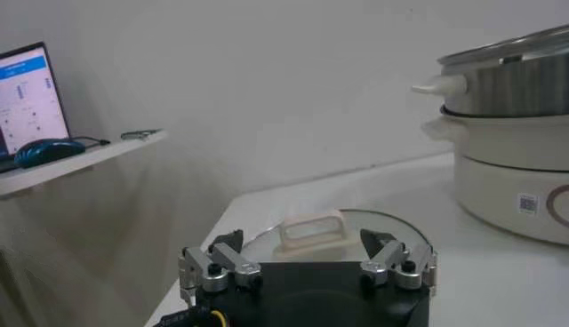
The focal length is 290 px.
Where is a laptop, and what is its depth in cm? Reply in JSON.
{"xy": [32, 117], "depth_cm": 69.3}
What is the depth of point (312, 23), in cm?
64.7
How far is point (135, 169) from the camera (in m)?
0.797
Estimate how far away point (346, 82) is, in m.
0.672
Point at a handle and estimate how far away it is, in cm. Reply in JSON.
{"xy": [445, 85], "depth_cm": 35.6}
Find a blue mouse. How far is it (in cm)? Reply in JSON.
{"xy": [42, 151], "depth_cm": 47.2}
